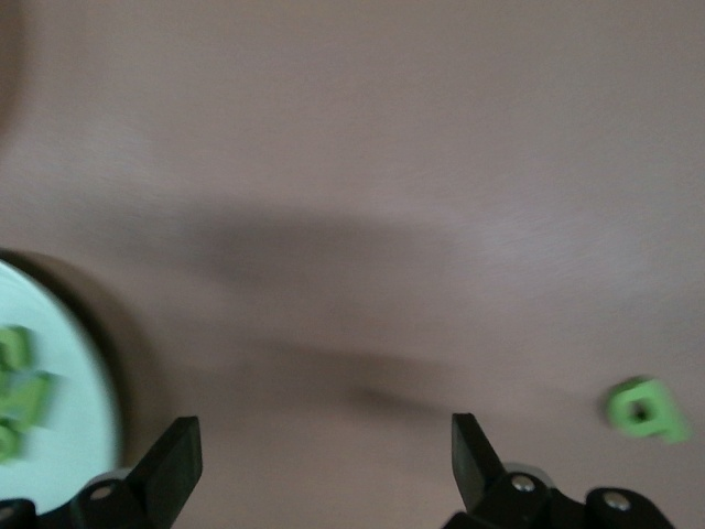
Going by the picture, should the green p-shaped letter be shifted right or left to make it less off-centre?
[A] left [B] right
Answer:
[A]
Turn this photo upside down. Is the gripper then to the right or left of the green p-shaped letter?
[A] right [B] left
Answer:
[A]
